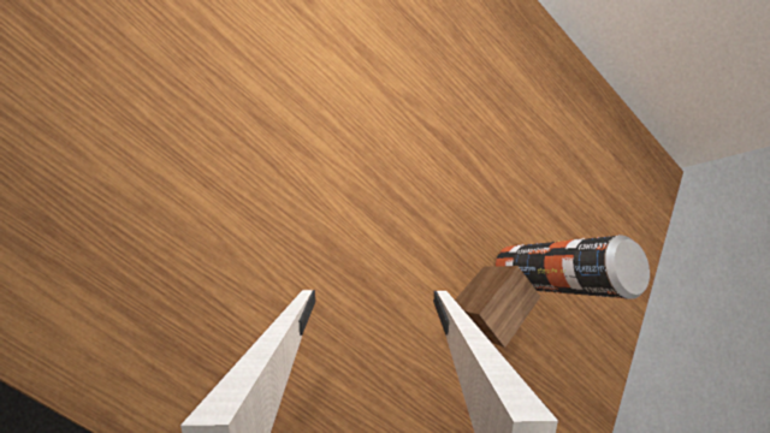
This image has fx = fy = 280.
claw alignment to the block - Right: 12 centimetres / down: 6 centimetres
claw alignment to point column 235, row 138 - Left: 13 centimetres / up: 9 centimetres
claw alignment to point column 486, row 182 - Right: 15 centimetres / up: 4 centimetres
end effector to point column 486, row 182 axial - 21 centimetres
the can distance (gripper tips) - 19 centimetres
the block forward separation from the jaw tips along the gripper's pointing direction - 9 centimetres
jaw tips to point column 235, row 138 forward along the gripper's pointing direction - 13 centimetres
